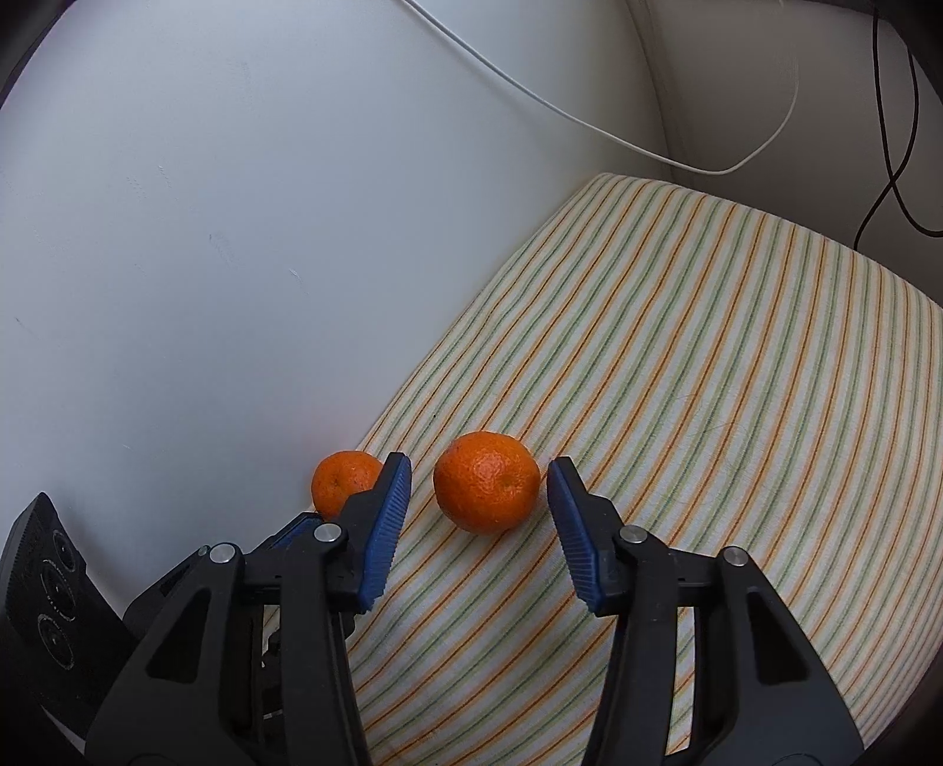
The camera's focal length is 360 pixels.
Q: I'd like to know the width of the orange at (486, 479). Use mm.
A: 35 millimeters
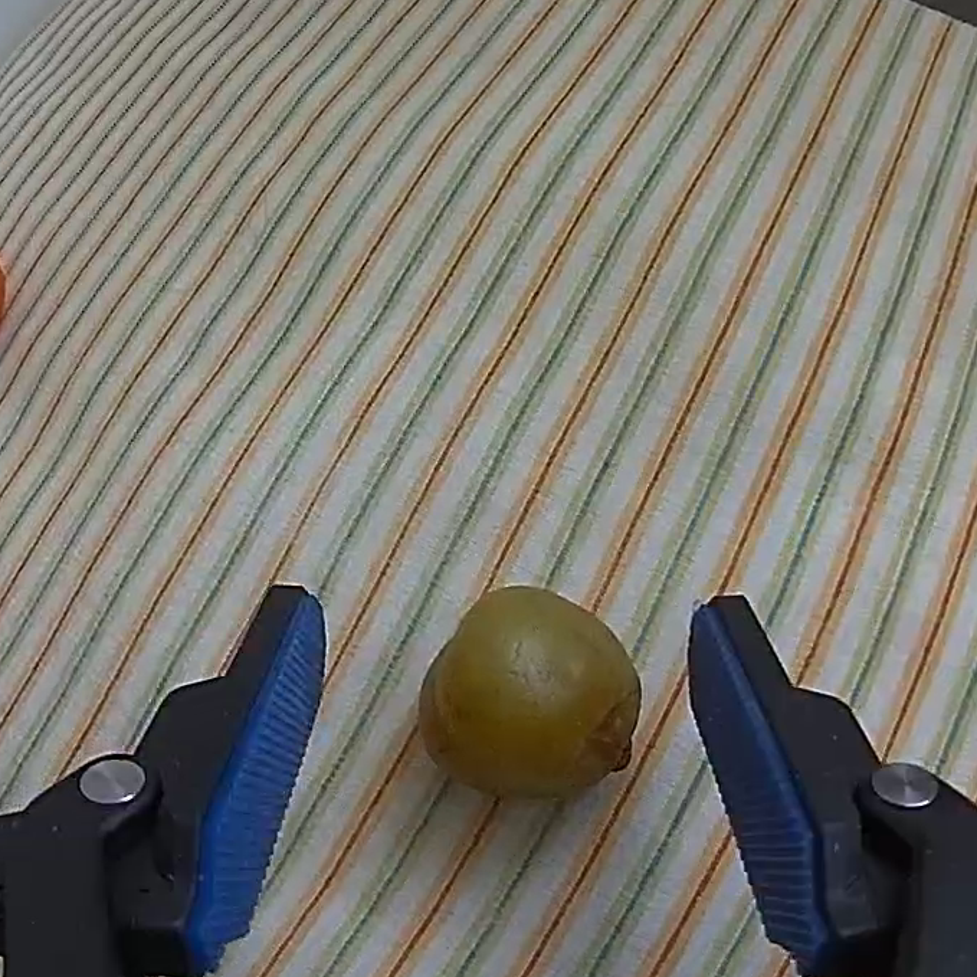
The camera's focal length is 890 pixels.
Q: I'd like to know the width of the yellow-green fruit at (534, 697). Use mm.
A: 31 millimeters
